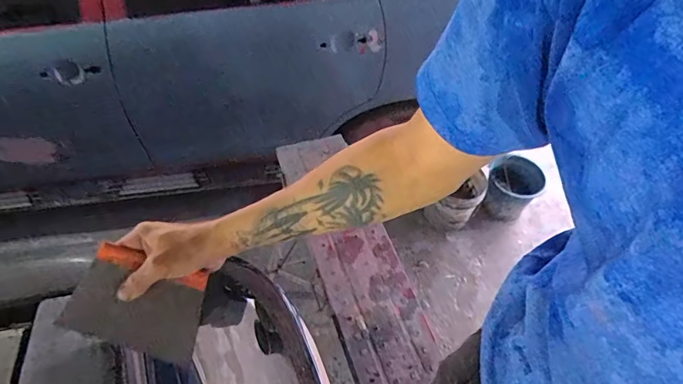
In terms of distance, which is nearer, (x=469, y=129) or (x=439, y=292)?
(x=469, y=129)

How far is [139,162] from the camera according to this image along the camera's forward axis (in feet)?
7.17

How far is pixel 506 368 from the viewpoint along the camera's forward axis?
0.44 m

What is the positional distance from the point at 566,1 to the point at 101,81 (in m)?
1.87

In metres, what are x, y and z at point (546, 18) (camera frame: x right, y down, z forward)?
(0.097, -0.082, 0.220)

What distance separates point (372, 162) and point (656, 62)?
0.27 meters

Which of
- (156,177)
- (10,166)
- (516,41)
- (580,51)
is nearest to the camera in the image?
(580,51)

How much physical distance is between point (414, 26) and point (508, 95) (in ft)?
5.84

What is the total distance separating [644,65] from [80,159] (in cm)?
226.2

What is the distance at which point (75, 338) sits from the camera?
0.48 meters

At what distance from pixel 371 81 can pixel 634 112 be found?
1.92 meters

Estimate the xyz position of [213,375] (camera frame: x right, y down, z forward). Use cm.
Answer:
(-40.1, 57.5, 144.9)

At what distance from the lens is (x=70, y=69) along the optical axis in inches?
65.22

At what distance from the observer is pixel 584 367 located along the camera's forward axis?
30.3 centimetres

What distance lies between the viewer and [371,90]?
6.876 feet

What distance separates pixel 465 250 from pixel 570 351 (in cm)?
226.0

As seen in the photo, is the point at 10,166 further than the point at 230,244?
Yes

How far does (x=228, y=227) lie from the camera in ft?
1.59

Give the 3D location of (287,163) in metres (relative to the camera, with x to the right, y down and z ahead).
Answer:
(-0.194, -0.101, 1.658)

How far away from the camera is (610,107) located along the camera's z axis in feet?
0.69

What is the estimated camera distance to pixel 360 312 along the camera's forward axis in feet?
4.39

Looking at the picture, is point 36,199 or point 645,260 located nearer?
point 645,260

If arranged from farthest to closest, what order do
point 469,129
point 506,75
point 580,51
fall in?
1. point 469,129
2. point 506,75
3. point 580,51
